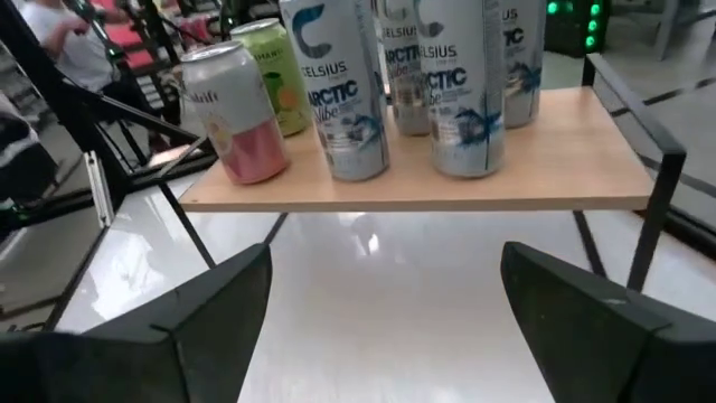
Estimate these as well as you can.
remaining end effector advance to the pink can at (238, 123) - 22 cm.
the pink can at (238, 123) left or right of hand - Left.
